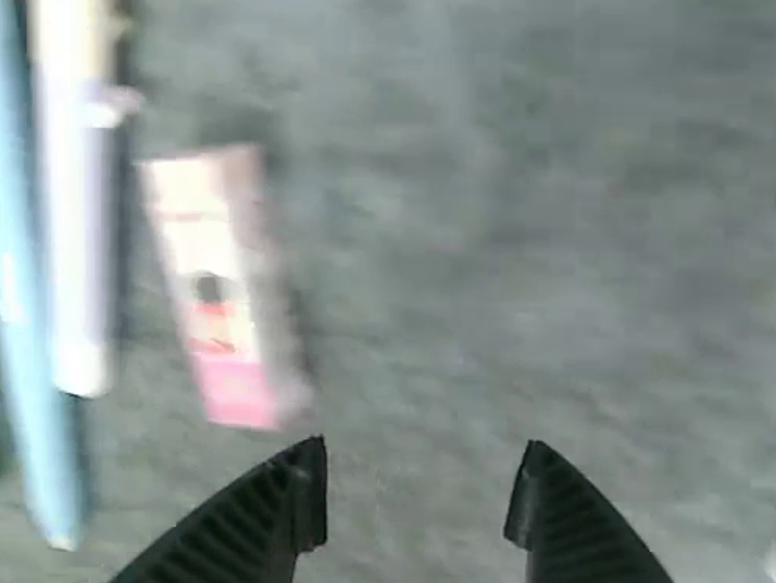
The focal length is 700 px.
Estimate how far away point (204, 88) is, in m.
0.139
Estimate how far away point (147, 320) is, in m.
0.163
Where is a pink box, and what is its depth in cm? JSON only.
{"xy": [204, 197], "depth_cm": 13.2}
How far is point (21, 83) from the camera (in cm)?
13.8
